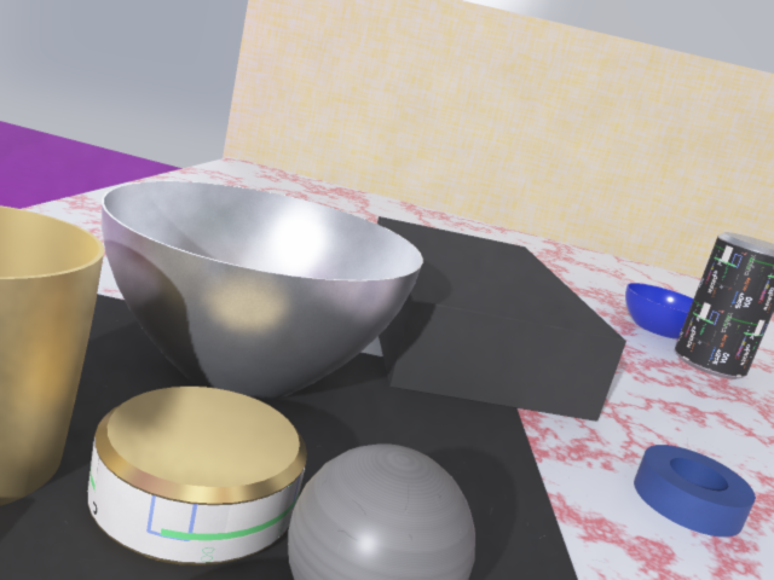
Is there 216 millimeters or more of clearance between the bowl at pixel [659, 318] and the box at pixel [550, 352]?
no

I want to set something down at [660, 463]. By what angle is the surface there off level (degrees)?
0 deg

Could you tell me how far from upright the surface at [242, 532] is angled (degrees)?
0 deg

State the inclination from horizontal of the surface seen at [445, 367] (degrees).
90 deg

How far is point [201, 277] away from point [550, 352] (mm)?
240 millimeters

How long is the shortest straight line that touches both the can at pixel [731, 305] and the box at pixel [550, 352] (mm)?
150 millimeters

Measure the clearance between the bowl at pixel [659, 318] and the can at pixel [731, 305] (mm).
10 millimeters

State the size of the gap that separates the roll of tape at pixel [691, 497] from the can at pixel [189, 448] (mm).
203 millimeters

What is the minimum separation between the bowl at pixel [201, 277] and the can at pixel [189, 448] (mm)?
22 millimeters

